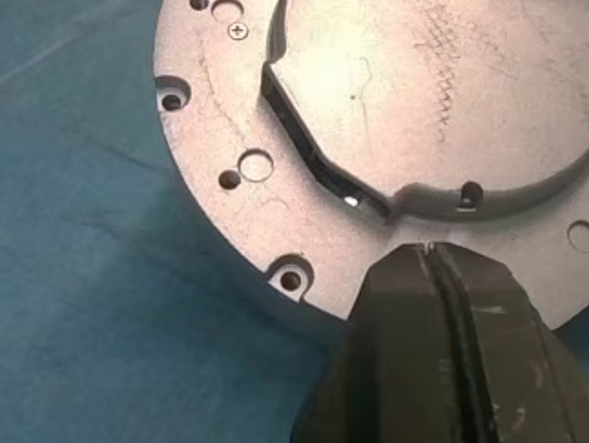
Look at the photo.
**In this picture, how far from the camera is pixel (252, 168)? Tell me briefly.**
Roughly 111 millimetres.

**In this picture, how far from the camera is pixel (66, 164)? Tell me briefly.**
Roughly 165 millimetres.

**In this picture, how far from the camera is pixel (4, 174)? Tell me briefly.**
Roughly 163 millimetres.

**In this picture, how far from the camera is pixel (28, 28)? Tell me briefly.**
Roughly 209 millimetres.

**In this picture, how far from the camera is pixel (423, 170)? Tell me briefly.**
Roughly 106 millimetres.

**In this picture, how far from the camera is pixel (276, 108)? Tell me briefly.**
Roughly 113 millimetres.

